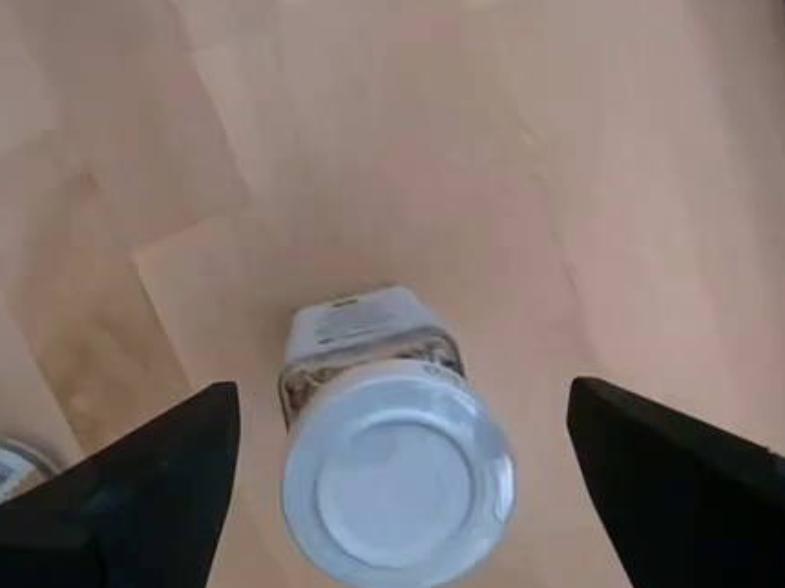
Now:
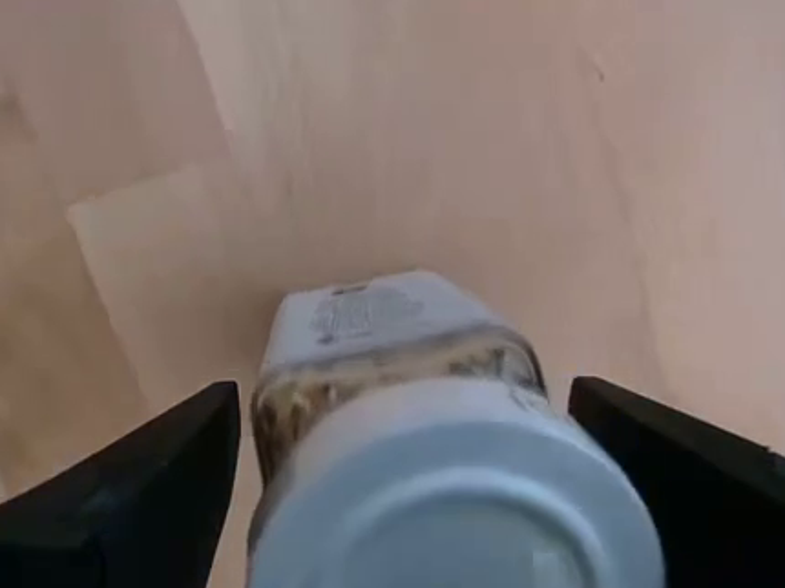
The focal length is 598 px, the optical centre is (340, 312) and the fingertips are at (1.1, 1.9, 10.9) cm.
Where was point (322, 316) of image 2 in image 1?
[323, 324]
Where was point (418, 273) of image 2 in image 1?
[394, 288]
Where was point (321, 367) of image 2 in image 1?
[320, 358]
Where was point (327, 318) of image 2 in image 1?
[327, 325]
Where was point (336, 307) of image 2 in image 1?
[333, 317]
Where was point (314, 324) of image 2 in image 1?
[318, 329]
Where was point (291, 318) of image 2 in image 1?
[302, 326]
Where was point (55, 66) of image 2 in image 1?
[120, 149]
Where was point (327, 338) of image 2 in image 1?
[325, 339]
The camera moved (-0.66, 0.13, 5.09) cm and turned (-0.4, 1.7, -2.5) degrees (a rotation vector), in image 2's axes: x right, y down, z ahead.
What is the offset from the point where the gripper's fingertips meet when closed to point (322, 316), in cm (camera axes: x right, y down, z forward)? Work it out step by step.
In image 1: (323, 324)
Lens distortion: small
Without the rotation = (323, 324) rotated by (0.4, -1.7, 2.5) degrees = (305, 319)
Disparity in x = 305 - 322 = -17 px
Pixels from centre = 305 - 340 = -35 px
Depth = (focal length × move right - pixels from centre × move ahead) / disparity = (598 × (-0.66) - (-35) × 5.09) / (-17) = (-394.68 - (-178.15)) / (-17) = -216.53 / (-17) = 12.7 cm
Right of the camera = (x - centre x) × depth / focal length = (322 - 340) × 12.7 / 598 = -0.4 cm
Down from the camera = (y - centre y) × depth / focal length = (316 - 312) × 12.7 / 598 = 0.1 cm
Offset = (right, down, depth) - fingertips = (-0.4, 0.1, 12.7) - (1.1, 1.9, 10.9) = (-1.5, -1.8, 1.8) cm
Is that point where the fingertips would close? no
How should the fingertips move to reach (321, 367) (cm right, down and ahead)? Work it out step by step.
In image 1: (320, 358)
Lens distortion: small
Without the rotation = (320, 358) rotated by (0.4, -1.7, 2.5) degrees = (300, 353)
Disparity in x = 300 - 321 = -21 px
Pixels from centre = 300 - 340 = -40 px
Depth = (focal length × move right - pixels from centre × move ahead) / disparity = (598 × (-0.66) - (-40) × 5.09) / (-21) = (-394.68 - (-203.6)) / (-21) = -191.08 / (-21) = 9.1 cm
Right of the camera = (x - centre x) × depth / focal length = (321 - 340) × 9.1 / 598 = -0.3 cm
Down from the camera = (y - centre y) × depth / focal length = (367 - 312) × 9.1 / 598 = 0.8 cm
Offset = (right, down, depth) - fingertips = (-0.3, 0.8, 9.1) - (1.1, 1.9, 10.9) = (-1.4, -1.1, -1.8) cm
Is that point where the fingertips would close? maybe
